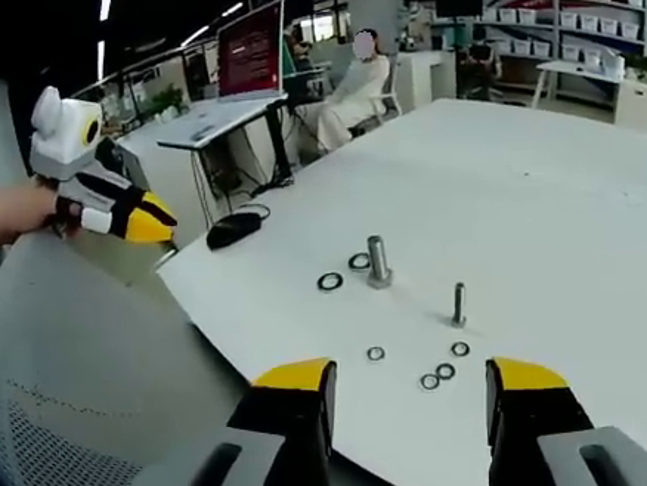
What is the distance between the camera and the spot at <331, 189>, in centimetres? approx. 60.7cm
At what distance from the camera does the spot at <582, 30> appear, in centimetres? approx. 296.3cm
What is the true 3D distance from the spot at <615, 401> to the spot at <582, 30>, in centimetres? approx. 630.0cm
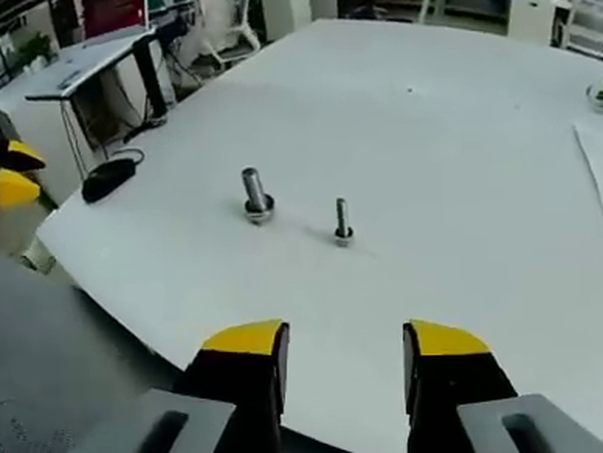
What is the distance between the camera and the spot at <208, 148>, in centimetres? approx. 51.1cm
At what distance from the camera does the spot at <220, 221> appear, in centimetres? approx. 39.4cm
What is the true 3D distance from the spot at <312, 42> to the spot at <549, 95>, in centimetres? approx. 65.6cm
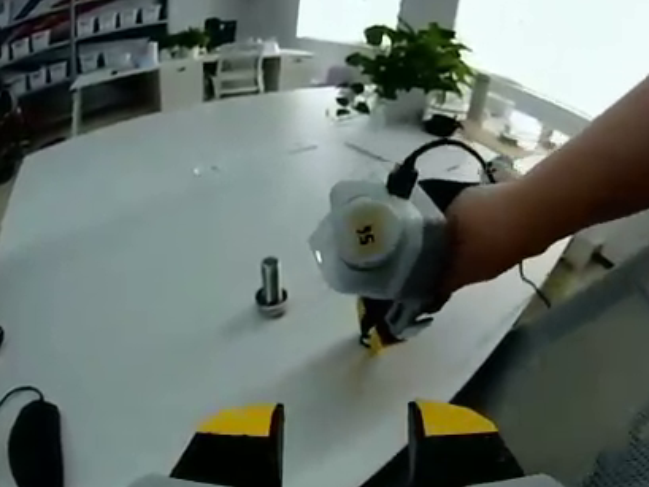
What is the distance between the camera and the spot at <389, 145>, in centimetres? approx. 83.4cm
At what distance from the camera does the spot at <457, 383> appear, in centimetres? approx. 30.2cm
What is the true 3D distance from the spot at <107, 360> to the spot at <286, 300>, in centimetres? approx. 21.4cm
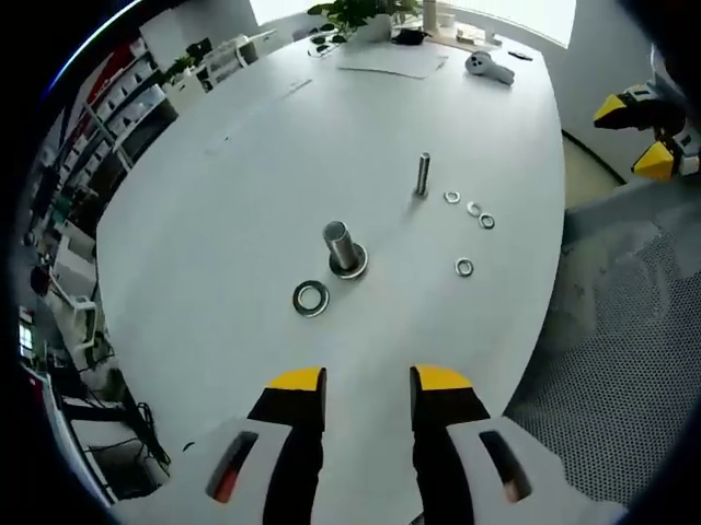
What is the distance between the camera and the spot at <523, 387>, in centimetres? approx. 16.2cm
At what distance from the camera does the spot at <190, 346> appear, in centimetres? approx. 21.2cm
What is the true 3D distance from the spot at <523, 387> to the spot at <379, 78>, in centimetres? approx. 59.2cm
